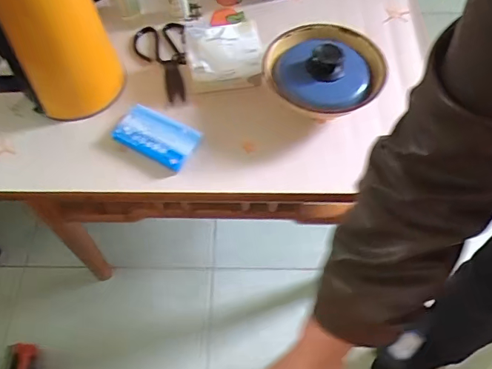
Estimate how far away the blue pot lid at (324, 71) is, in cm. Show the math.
Endpoints: (262, 71), (387, 71)
Real size ~ 19.0 cm
Apparent size = 387 - 262 = 125 px
Focal length ~ 430 px
Distance from the camera = focal length * real size / apparent size = 430 * 19.0 / 125 = 65.4 cm
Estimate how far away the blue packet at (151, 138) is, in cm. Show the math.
Endpoints: (121, 118), (190, 154)
Real size ~ 12.2 cm
Apparent size = sqrt((190 - 121)**2 + (154 - 118)**2) = 78 px
Distance from the camera = focal length * real size / apparent size = 430 * 12.2 / 78 = 67.3 cm
